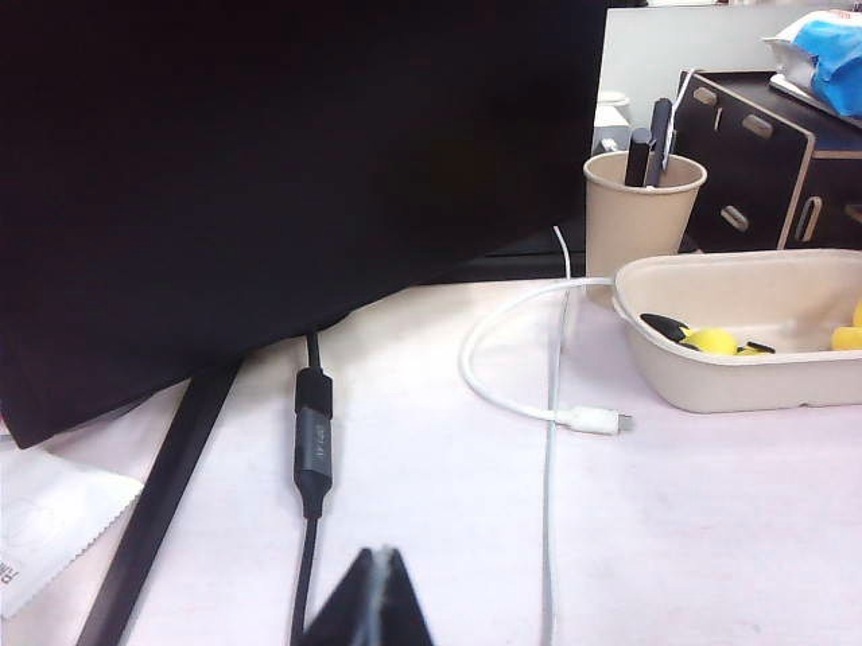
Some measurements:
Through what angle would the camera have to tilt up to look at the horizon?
~33°.
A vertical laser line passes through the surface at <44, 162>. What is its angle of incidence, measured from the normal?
~87°.
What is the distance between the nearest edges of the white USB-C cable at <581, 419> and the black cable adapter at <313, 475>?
~8 centimetres.
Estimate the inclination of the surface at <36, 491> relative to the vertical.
~89°.
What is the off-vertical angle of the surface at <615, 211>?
~11°.
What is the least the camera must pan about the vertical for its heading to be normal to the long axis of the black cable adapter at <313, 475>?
~83°.
